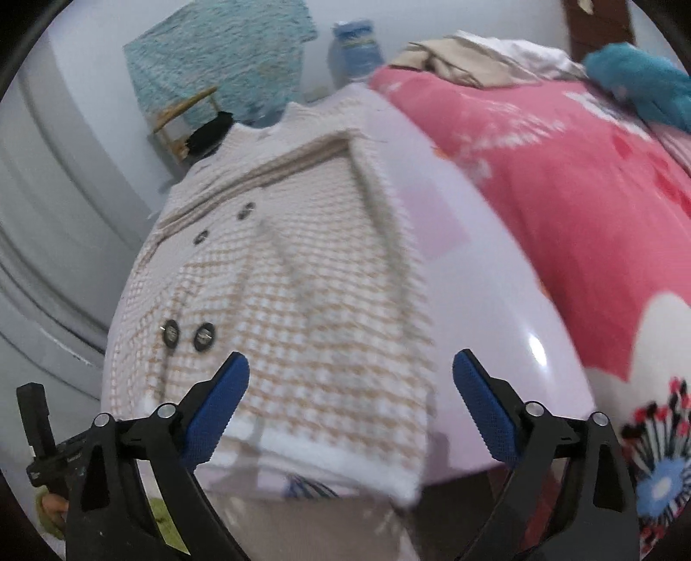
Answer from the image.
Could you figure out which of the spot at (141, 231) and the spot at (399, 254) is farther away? the spot at (141, 231)
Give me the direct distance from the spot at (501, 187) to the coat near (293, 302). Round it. roughly 0.22 metres
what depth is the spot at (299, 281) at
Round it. roughly 0.21 metres
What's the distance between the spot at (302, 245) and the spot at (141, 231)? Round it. roughly 1.81 metres
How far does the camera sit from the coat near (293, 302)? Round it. roughly 0.21 metres
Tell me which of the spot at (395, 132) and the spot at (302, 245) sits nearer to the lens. the spot at (302, 245)
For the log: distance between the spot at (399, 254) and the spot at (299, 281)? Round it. roughly 0.08 metres
